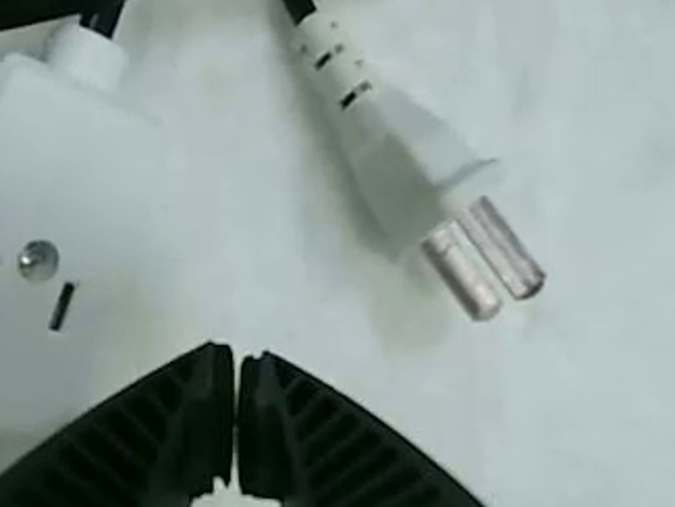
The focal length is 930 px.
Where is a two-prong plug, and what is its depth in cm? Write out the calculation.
Location: (424, 183)
Edge pixels: (350, 40), (499, 306)
Apparent size = sqrt((499 - 350)^2 + (306 - 40)^2) = 305 px
Actual size ≈ 4.5 cm
Distance = focal length * actual size / apparent size = 930 * 4.5 / 305 = 13.7 cm
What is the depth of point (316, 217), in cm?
14.8
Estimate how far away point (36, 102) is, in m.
0.119
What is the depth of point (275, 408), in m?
0.116
